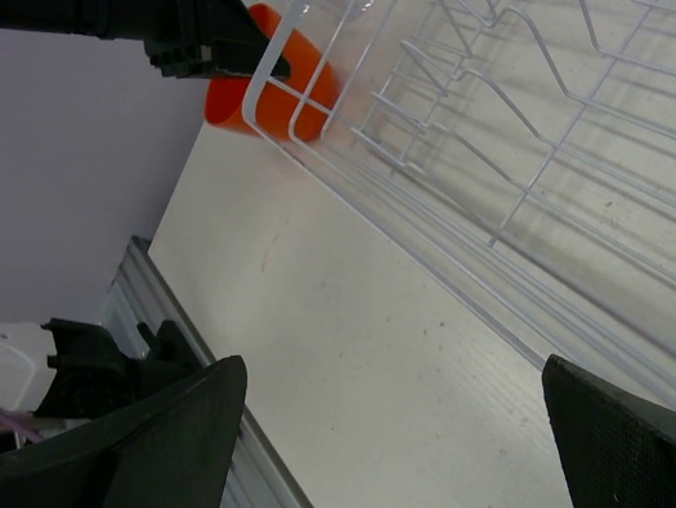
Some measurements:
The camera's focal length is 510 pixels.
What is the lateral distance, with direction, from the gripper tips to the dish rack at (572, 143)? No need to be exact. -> 4 in to the right.
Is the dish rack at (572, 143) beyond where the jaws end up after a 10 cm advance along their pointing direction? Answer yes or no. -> Yes.
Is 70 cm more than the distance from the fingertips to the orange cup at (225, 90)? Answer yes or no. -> Yes.
